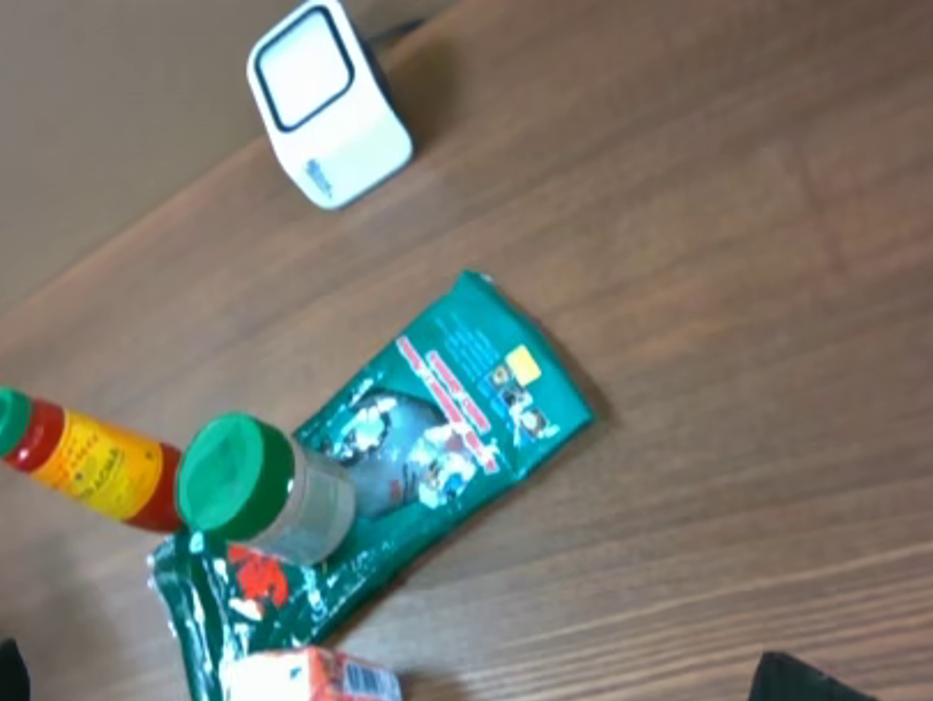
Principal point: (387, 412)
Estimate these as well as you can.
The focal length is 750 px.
<question>With axes x right, y down, z forward, give the vector in centimeters that goes from the camera to the green pouch.</question>
<answer>(3.9, -0.1, 41.1)</answer>
<question>What are the components, in centimeters, of the vector that starts at the fingertips and ends at the small red-silver packet? Use camera axes x right, y down, z forward.</question>
<answer>(-3.4, 8.8, 23.5)</answer>
<question>Give the yellow label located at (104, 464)'s location relative to the fingertip point as (x, y, z) in centimeters; axes follow the camera with x right, y down, z forward.</question>
<answer>(-17.3, -0.4, 36.4)</answer>
